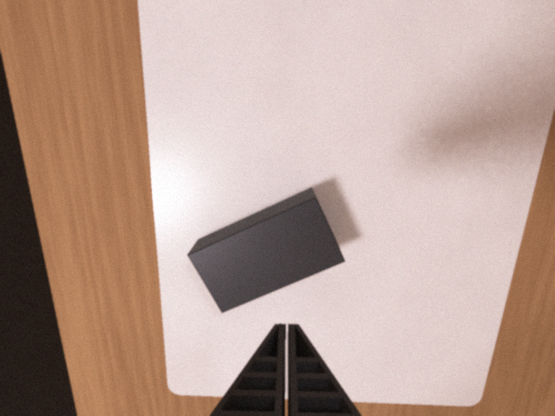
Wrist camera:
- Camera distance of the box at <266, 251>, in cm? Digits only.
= 25.0
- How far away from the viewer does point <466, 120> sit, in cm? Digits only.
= 25.4
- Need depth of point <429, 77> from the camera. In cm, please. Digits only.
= 24.6
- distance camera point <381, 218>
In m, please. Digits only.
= 0.277
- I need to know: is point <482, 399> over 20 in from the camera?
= No
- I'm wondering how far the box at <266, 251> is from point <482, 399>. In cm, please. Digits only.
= 27.8
